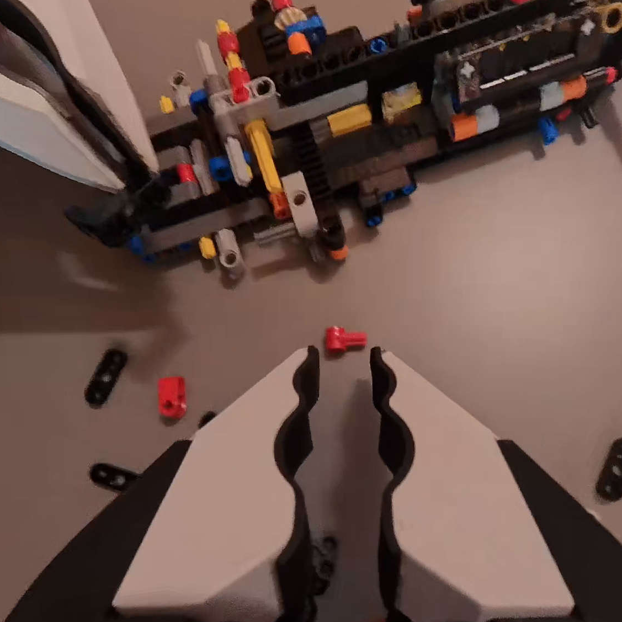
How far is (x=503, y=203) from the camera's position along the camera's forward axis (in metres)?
0.179

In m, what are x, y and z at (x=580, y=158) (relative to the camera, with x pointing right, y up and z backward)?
(0.106, 0.056, -0.179)

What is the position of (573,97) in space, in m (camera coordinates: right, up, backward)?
(0.096, 0.074, -0.171)

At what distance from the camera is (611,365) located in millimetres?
152

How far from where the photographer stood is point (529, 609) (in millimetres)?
53

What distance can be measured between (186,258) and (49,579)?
0.145 metres

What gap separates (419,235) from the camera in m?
0.181

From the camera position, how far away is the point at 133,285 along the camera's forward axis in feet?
0.640

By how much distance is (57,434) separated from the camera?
181 millimetres

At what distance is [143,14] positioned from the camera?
234 mm

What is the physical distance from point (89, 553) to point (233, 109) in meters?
0.145

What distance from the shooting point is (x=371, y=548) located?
14.7cm

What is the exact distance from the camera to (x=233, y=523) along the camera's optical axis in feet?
0.232

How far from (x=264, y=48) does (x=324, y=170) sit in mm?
48

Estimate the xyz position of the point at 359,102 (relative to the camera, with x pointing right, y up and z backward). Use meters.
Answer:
(0.020, 0.075, -0.187)

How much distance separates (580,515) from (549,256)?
12.3cm
